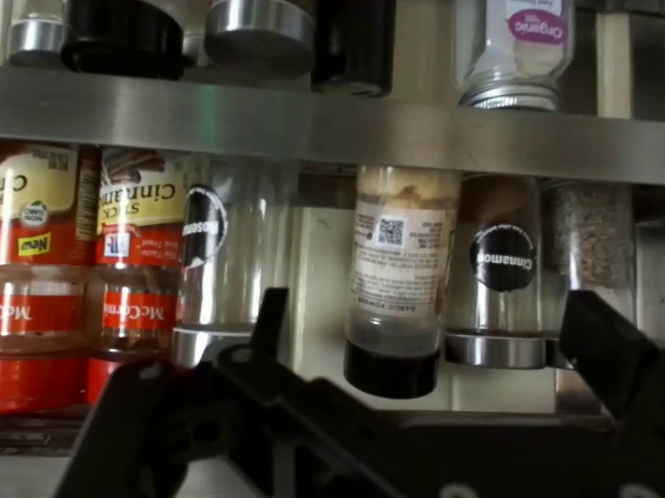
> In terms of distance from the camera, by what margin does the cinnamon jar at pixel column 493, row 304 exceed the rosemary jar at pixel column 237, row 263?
40 mm
